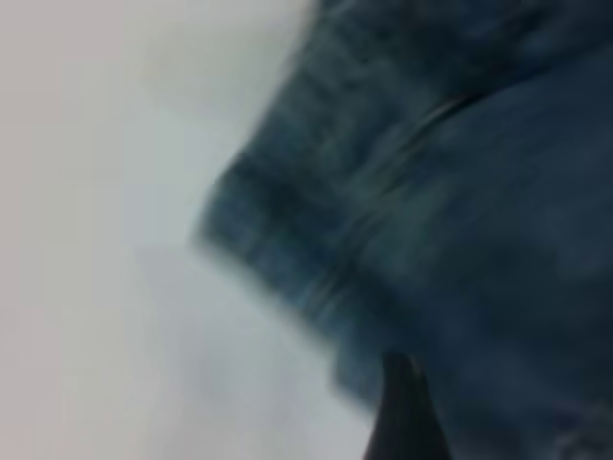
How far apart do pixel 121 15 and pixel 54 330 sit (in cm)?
16.2

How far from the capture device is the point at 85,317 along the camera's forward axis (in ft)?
0.945

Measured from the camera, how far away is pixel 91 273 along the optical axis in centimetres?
27.8

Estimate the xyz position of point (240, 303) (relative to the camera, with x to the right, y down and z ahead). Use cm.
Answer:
(-2.6, 2.9, 24.5)

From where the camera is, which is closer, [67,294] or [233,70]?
[233,70]

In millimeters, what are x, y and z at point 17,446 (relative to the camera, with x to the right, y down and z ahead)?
(-166, 123, 343)

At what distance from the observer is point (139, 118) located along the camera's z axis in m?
0.240

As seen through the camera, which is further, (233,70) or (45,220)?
(45,220)

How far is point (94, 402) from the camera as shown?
0.303m

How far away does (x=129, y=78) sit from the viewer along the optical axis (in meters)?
0.235

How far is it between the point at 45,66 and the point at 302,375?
6.81 inches

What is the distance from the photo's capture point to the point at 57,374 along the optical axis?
30.9 cm

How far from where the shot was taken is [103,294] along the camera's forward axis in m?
0.278

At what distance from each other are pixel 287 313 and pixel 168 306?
0.060 metres

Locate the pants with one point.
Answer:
(459, 191)

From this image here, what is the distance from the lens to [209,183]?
0.767ft

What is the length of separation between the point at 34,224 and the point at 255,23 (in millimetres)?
155
